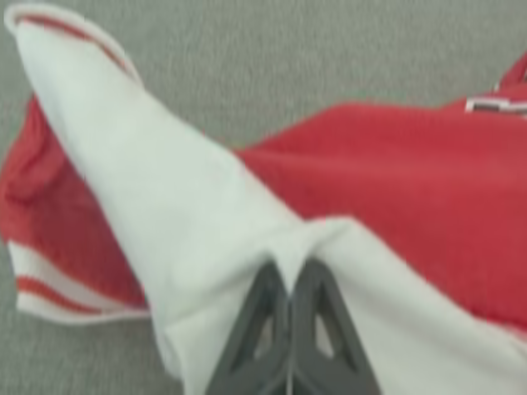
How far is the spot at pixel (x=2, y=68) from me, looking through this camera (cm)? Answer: 21.9 cm
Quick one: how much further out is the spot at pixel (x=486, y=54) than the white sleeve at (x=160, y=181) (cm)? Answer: 13.1 cm
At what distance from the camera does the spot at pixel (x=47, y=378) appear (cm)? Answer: 15.2 cm
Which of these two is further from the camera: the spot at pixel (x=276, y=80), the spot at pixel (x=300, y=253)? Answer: The spot at pixel (x=276, y=80)
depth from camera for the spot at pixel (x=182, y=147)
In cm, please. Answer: 11.5 cm
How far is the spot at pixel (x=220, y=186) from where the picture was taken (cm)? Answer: 11.1 cm
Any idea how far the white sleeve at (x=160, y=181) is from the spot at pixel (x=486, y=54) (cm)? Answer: 17.7 cm
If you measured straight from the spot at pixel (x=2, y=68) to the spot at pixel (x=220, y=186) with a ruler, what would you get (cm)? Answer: 14.4 cm
